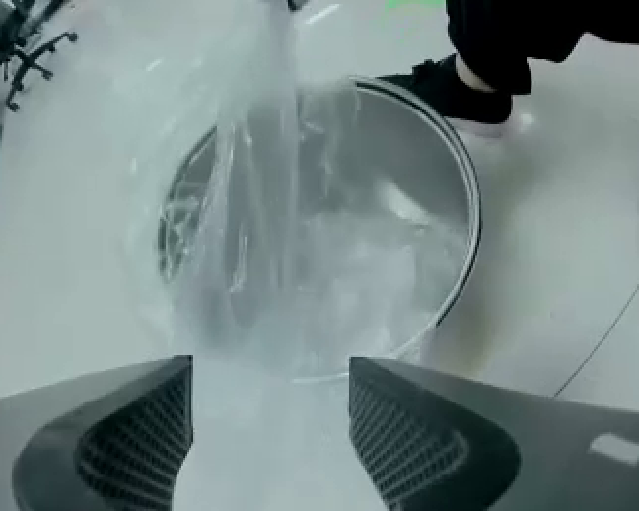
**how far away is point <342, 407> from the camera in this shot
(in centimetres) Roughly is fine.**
approximately 43 centimeters

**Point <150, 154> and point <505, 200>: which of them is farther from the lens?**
point <150, 154>

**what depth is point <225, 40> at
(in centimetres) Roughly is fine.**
approximately 76 centimeters

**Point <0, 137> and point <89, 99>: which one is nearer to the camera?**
point <89, 99>

